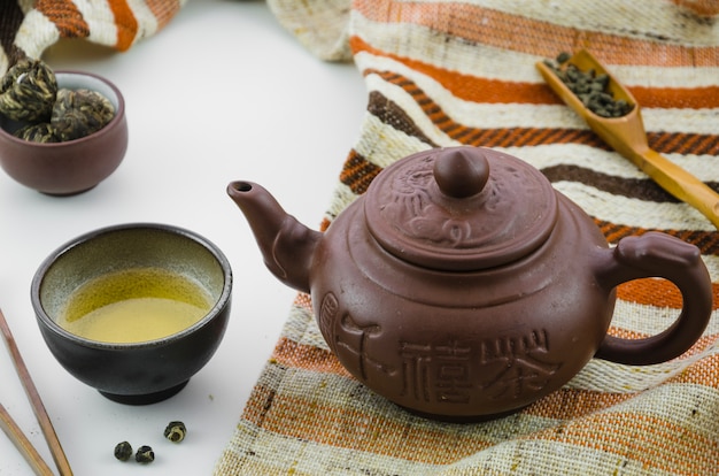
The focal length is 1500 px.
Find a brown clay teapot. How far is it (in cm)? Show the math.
Pixel: (472, 282)
Edge pixels: (262, 251), (706, 313)
Size in the image = √((706 − 262)² + (313 − 251)²) = 448 px
Real size ≈ 16.5 cm
Depth = focal length × real size / size in the image = 1500 × 16.5 / 448 = 55.2 cm
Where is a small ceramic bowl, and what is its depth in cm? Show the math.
Pixel: (128, 260)
Edge pixels: (38, 320), (229, 294)
Size in the image = √((229 − 38)² + (320 − 294)²) = 193 px
Real size ≈ 7.7 cm
Depth = focal length × real size / size in the image = 1500 × 7.7 / 193 = 59.8 cm
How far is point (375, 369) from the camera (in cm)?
56.1
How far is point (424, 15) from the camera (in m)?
0.817
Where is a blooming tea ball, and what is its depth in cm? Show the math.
Pixel: (79, 113)
Edge pixels: (51, 121), (111, 105)
Size in the image = √((111 − 51)² + (121 − 105)²) = 62 px
Real size ≈ 2.9 cm
Depth = focal length × real size / size in the image = 1500 × 2.9 / 62 = 70.2 cm
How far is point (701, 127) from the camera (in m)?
0.768
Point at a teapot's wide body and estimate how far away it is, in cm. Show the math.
Pixel: (462, 319)
Edge pixels: (317, 316), (609, 321)
Size in the image = √((609 − 317)² + (321 − 316)²) = 292 px
Real size ≈ 10.7 cm
Depth = focal length × real size / size in the image = 1500 × 10.7 / 292 = 55.0 cm
